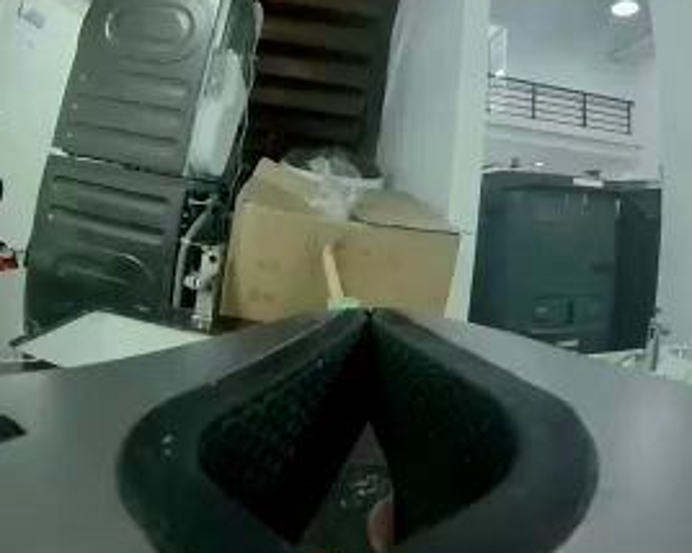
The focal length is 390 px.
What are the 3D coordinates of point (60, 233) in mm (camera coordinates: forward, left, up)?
(1132, 905, 72)

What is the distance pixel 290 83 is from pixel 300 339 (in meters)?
2.794

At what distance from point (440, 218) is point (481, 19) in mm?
692

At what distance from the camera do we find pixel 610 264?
133.1 cm

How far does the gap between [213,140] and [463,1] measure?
3.155ft

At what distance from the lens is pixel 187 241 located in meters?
1.179

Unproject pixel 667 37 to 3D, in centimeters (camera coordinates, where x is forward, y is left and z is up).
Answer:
(101.1, -124.2, 79.0)

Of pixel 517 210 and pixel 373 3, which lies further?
pixel 373 3

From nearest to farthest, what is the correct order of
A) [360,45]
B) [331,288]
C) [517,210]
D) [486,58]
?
[331,288] → [486,58] → [517,210] → [360,45]

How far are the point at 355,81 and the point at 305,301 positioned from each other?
1.940 meters

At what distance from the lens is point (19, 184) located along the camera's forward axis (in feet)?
8.640

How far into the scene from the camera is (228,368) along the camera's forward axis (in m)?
0.089

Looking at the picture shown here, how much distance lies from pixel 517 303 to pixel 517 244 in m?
0.201

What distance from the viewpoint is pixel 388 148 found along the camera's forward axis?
2.327 m

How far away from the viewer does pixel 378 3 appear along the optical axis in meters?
1.831

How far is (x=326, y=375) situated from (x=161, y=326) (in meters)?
0.839

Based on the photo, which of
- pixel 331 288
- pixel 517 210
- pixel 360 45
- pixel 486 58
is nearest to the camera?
pixel 331 288

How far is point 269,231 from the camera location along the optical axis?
0.904 m

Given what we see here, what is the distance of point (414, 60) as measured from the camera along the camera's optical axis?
1.732m

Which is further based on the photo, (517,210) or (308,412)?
(517,210)

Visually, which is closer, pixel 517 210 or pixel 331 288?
pixel 331 288

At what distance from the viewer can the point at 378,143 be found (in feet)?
9.141

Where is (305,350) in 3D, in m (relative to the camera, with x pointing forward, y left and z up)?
(0.099, 0.010, -0.018)
